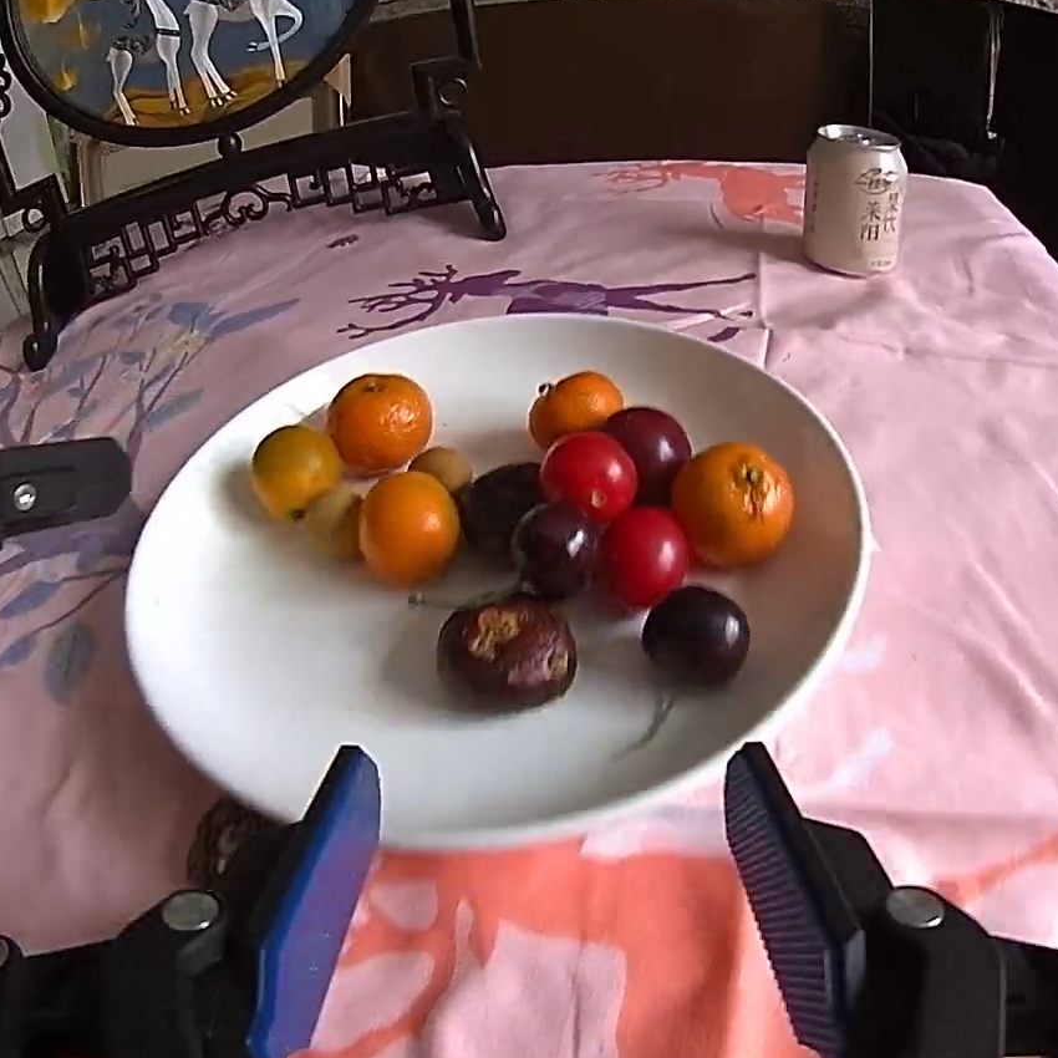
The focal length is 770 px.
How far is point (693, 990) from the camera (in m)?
0.17
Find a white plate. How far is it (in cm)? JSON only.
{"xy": [273, 656], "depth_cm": 24.6}
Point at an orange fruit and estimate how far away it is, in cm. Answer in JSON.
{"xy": [730, 499], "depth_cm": 23.4}
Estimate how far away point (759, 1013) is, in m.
0.16
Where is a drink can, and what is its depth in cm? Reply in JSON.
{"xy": [854, 184], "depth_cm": 39.4}
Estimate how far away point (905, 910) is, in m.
0.07
